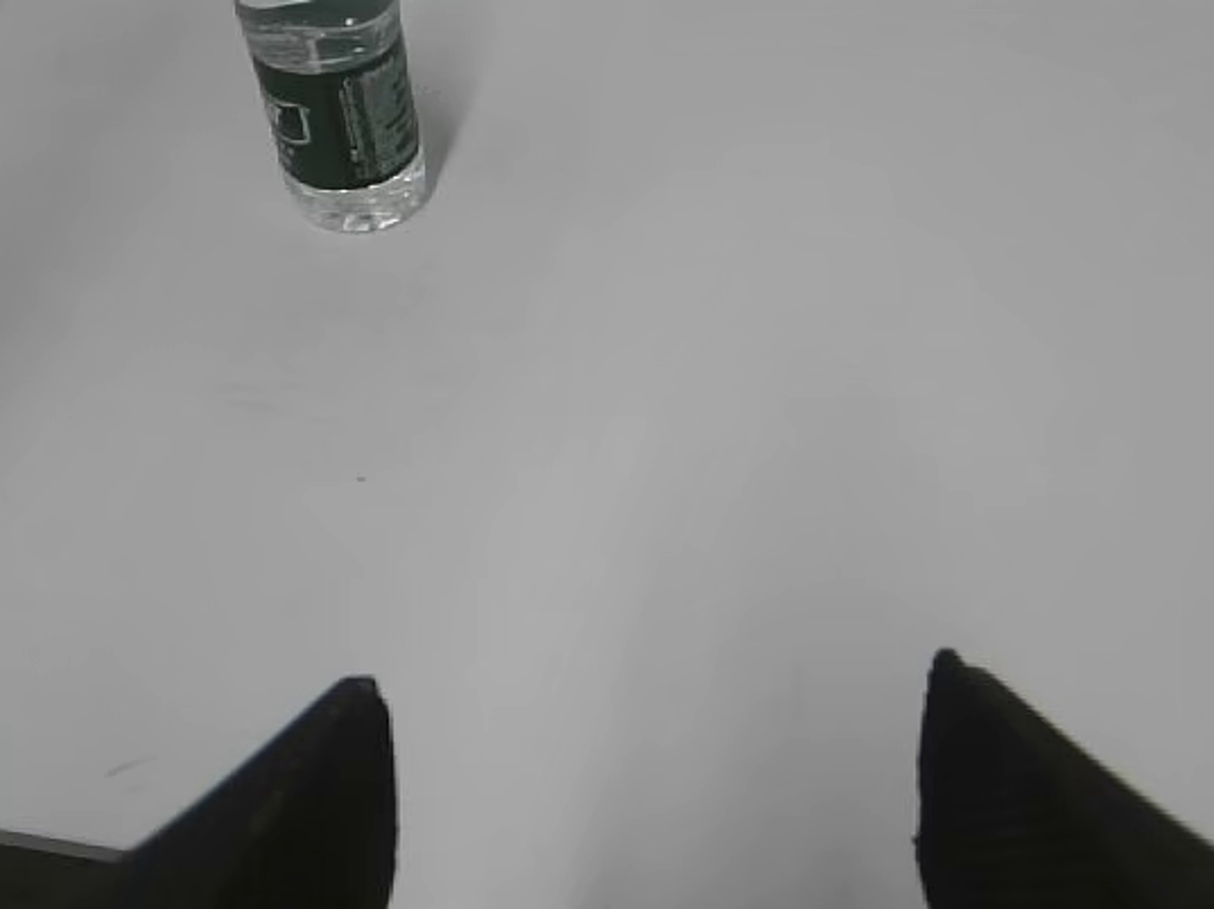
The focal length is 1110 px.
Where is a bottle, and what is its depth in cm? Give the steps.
Pixel: (337, 118)
Opposite edges: (268, 123), (415, 96)
Apparent size = sqrt((415 - 268)**2 + (123 - 96)**2) = 149 px
Physical size ~ 5.6 cm
Depth = focal length * physical size / apparent size = 1110 * 5.6 / 149 = 41.7 cm
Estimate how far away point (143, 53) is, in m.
0.533
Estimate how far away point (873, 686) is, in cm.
37.2
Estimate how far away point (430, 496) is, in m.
0.405
